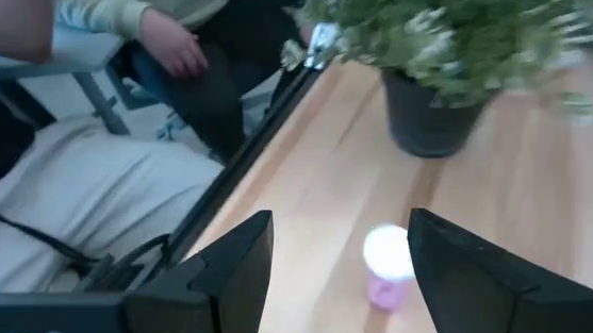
1. Please verify whether the lens is less than 11 inches from the seated person at (103, 175).
no
2. I want to know how far the small pink bottle at (386, 266) is from the camera. Measure in inches.
6 inches
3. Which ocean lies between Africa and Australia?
The Indian Ocean
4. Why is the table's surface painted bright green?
The table's surface isn't green; it is a light wood colour.
5. Can you measure the seated person at (103, 175) to the small pink bottle at (386, 266), in inches?
20 inches
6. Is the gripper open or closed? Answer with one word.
Open
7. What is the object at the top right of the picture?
It is a leafy plant with pale flowers in a dark pot.
